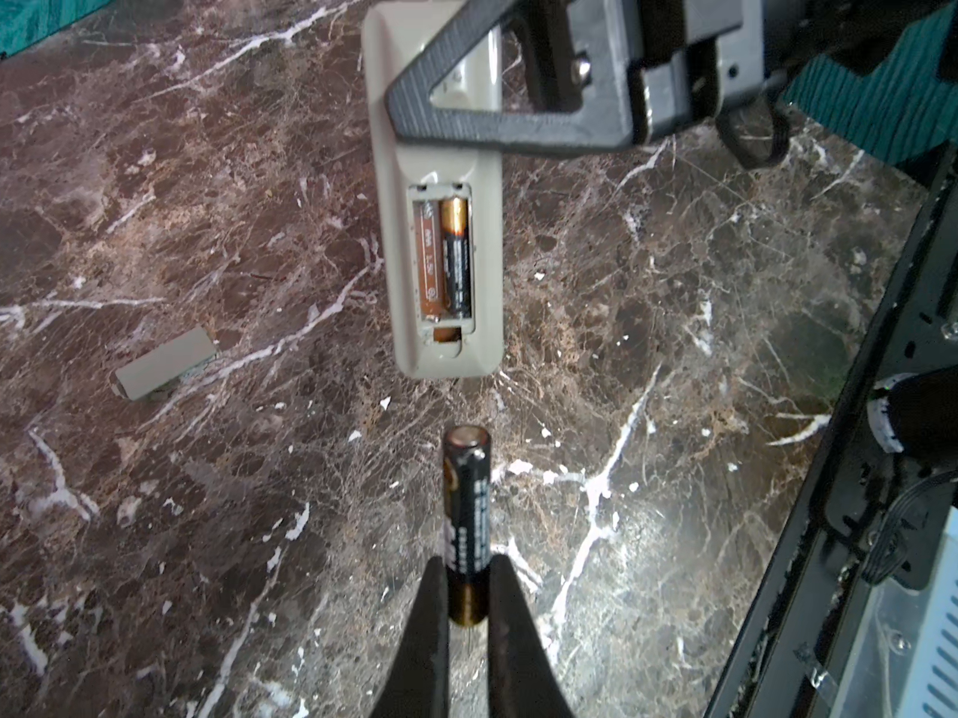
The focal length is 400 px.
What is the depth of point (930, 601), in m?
0.255
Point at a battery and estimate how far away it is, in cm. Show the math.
Pixel: (469, 491)
Endpoints: (466, 425), (466, 627)
Apparent span = 627 - 425 = 202 px
Actual span ~ 4.4 cm
Distance from the camera = focal length * actual span / apparent span = 400 * 4.4 / 202 = 8.7 cm
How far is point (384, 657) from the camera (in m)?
0.229
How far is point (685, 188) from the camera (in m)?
0.360
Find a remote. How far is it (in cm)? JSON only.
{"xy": [446, 364], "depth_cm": 17.6}
